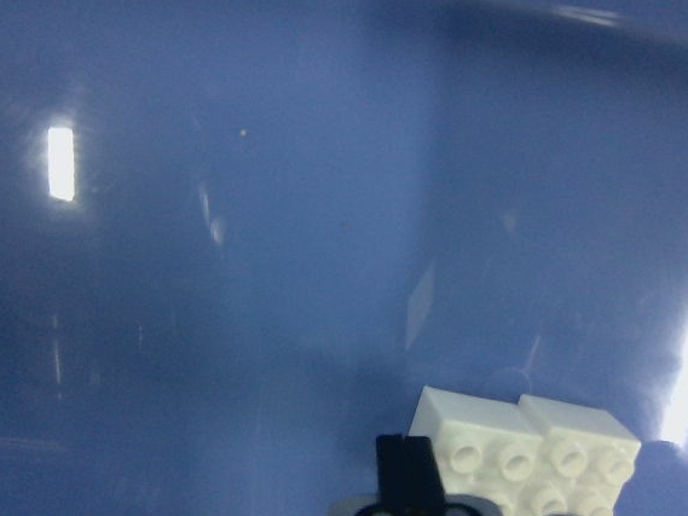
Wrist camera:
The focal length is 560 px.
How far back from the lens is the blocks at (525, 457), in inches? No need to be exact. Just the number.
6

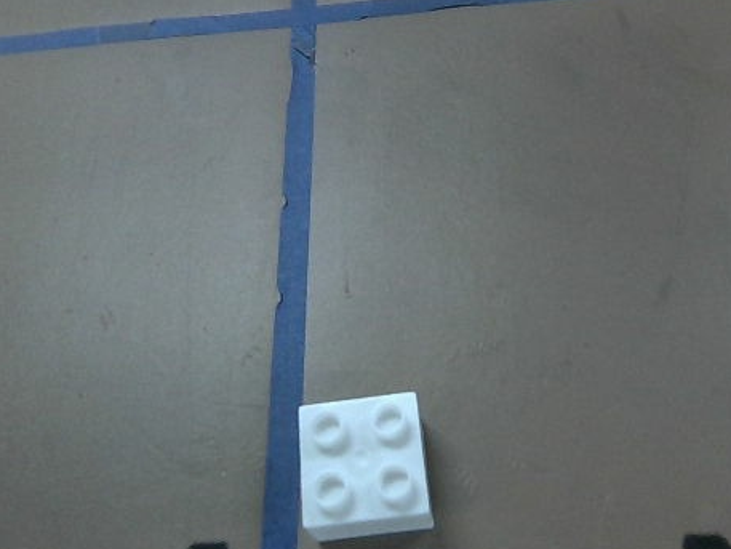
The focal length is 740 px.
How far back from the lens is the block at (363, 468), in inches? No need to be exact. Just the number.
7

